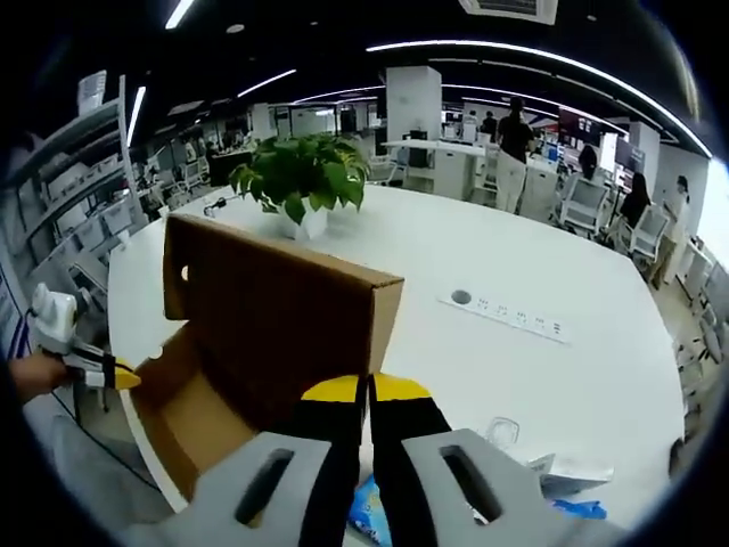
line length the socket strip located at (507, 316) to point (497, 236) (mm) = 340
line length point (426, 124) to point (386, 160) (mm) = 2708
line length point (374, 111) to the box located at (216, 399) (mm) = 6240
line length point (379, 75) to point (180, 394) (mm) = 6349
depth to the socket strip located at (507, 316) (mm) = 384
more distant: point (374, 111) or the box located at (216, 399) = point (374, 111)
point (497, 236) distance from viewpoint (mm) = 638
